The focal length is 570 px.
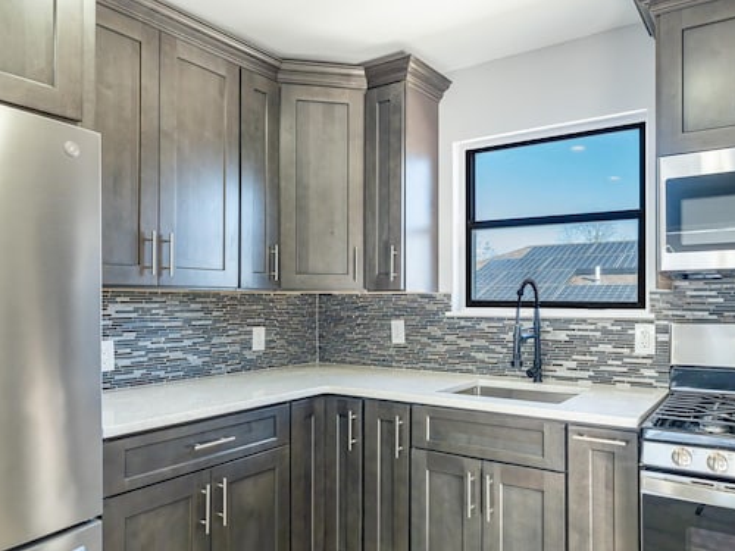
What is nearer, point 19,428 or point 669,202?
point 19,428

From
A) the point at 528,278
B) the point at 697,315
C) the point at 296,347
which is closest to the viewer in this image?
the point at 697,315

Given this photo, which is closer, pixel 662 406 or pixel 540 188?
pixel 662 406

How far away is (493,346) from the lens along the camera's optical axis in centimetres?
279

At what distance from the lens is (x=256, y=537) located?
87.6 inches

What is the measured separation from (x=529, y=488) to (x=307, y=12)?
204 cm

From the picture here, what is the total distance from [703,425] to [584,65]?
1664 mm

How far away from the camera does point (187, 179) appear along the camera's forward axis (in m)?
2.40

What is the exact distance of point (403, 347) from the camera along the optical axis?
3.11 m

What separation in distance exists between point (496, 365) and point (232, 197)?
1458mm

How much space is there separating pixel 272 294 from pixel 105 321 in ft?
3.15

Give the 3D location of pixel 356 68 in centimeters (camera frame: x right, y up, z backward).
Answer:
(-5, 101, -286)

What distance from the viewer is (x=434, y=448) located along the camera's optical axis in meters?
2.24

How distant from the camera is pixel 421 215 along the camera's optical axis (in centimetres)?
290

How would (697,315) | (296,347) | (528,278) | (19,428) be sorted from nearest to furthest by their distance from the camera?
1. (19,428)
2. (697,315)
3. (528,278)
4. (296,347)

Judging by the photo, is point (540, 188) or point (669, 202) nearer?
point (669, 202)

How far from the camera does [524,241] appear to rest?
113 inches

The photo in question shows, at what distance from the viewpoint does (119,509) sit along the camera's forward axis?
178 cm

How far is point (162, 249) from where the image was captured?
2292mm

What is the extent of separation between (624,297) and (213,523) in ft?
6.39

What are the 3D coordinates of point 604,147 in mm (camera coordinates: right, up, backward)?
(1110, 596, -2645)

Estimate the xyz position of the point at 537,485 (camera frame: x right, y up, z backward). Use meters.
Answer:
(0.61, -0.75, -2.00)

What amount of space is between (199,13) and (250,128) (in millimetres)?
496
